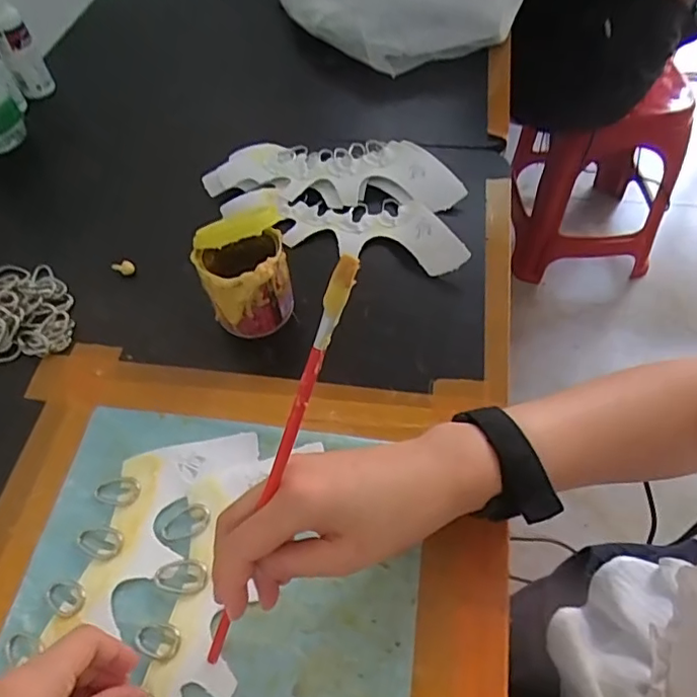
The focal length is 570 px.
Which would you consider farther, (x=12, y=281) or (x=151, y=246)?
(x=151, y=246)

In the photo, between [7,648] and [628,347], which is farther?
[628,347]

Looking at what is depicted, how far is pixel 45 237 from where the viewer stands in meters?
0.740

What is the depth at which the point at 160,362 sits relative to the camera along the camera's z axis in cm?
45.8

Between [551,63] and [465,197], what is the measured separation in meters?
0.514

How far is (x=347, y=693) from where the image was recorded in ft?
1.057

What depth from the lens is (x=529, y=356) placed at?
127.7 cm

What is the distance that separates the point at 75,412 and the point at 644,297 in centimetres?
138.2

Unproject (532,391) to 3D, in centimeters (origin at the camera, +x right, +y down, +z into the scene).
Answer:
(42.0, 9.8, 130.1)

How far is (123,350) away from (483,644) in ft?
1.121

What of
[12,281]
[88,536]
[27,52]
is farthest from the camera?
[27,52]

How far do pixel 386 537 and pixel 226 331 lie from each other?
0.240 meters

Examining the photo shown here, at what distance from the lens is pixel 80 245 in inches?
29.54

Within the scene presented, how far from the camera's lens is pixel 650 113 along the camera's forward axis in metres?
1.125

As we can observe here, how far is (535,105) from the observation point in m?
1.039

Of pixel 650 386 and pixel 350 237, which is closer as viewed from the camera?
pixel 650 386

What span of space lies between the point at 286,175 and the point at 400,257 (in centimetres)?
15.1

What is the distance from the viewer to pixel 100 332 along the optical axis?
1.572 feet

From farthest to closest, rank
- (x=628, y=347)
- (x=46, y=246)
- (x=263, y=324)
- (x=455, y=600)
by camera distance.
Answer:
1. (x=628, y=347)
2. (x=46, y=246)
3. (x=263, y=324)
4. (x=455, y=600)

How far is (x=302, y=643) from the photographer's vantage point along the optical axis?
33.5cm

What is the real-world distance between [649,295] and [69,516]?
1.432 metres

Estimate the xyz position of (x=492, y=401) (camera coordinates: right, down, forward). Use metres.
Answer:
(0.107, 0.039, 0.421)

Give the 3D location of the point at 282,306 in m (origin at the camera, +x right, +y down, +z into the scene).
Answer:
(-0.053, -0.034, 0.456)
